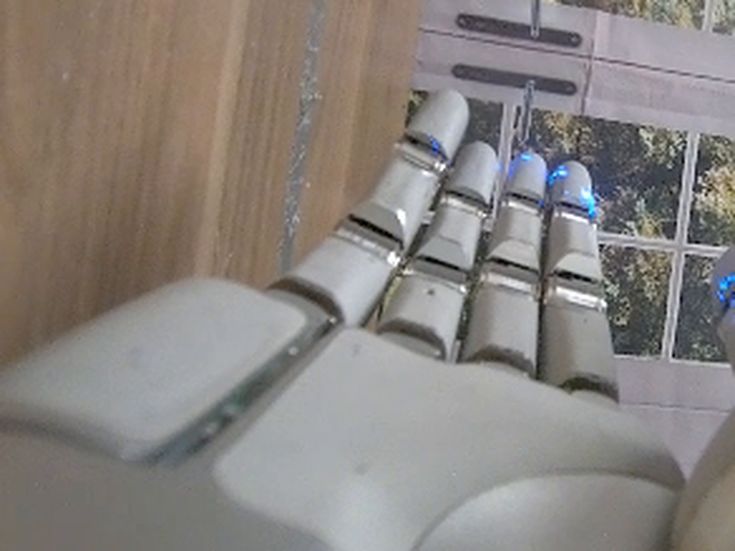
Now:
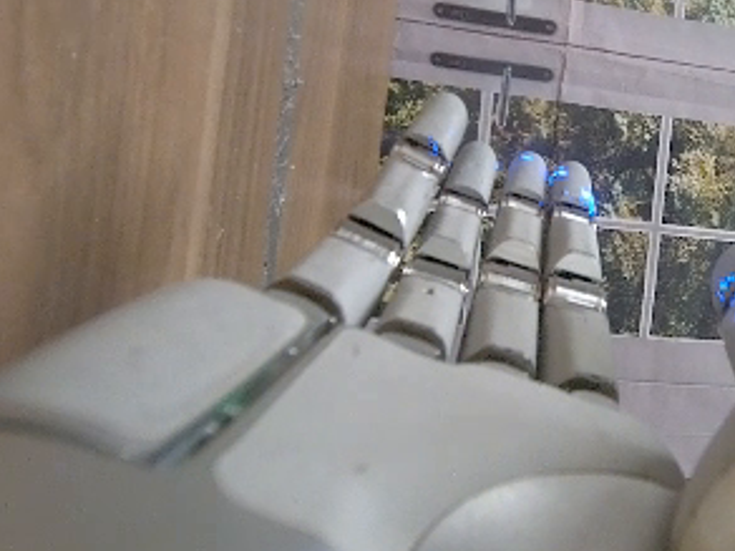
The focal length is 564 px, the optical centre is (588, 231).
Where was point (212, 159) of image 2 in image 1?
[221, 180]
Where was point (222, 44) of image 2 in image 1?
[234, 59]
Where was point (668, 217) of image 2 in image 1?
[693, 237]
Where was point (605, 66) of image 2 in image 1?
[630, 80]
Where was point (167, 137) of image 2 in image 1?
[171, 159]
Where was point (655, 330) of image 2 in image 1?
[678, 353]
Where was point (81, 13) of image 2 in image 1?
[75, 29]
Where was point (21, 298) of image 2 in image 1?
out of view
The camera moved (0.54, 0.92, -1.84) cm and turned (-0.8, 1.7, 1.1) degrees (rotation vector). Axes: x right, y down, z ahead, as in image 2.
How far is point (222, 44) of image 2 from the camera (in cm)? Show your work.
Match in image 1: (234, 59)
Lens distortion: small, but non-square pixels can throw off triangulation
Depth by eye ≈ 23.8 cm
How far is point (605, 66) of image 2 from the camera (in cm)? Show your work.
Match in image 1: (630, 80)
Lens distortion: small, but non-square pixels can throw off triangulation
Depth by eye ≈ 60.5 cm
